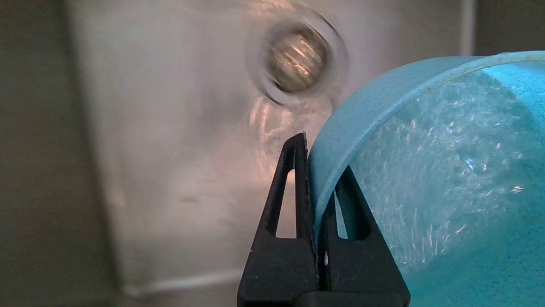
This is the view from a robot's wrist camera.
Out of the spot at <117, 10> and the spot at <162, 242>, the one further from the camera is the spot at <162, 242>.
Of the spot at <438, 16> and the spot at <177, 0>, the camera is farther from the spot at <438, 16>.
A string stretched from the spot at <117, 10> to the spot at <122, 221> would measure 8.5 inches.
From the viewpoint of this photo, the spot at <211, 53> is 12.8 inches away.
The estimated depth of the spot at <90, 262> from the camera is 12.0 inches.
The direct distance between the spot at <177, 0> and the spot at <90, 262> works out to 10.8 inches.
